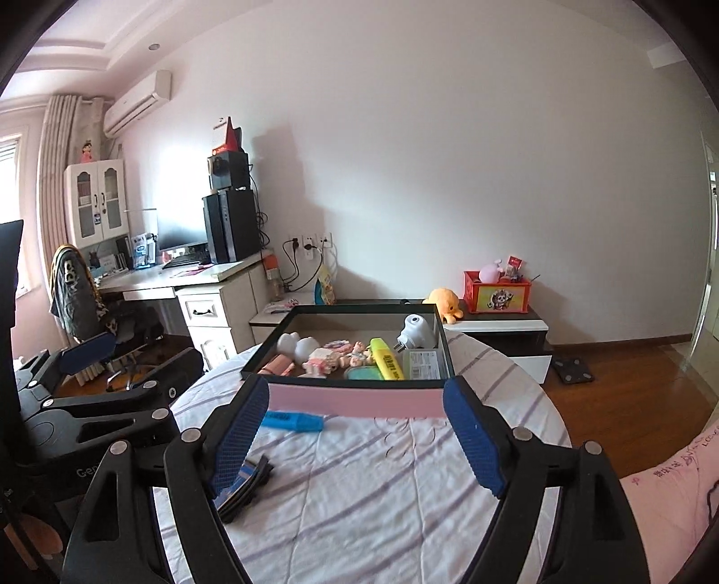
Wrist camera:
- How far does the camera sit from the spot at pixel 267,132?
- That's 1.325 meters.
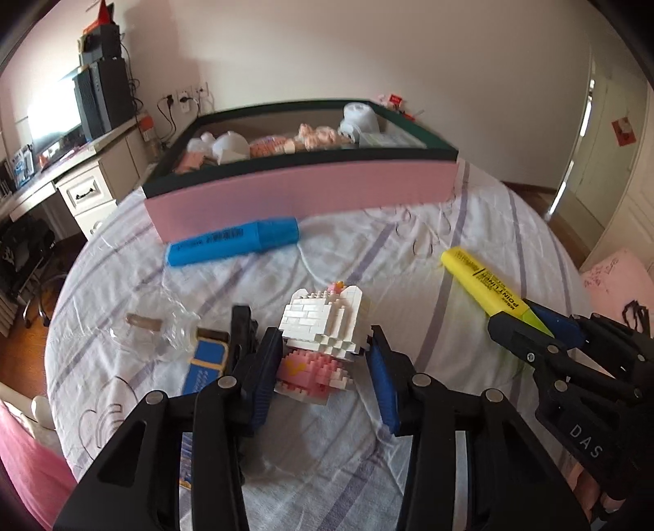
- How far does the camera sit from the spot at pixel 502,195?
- That's 0.248 meters.
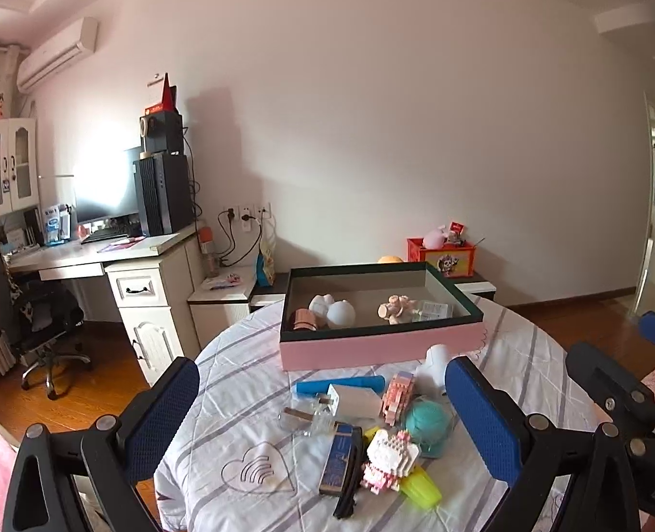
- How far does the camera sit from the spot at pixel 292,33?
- That's 1.228 meters.
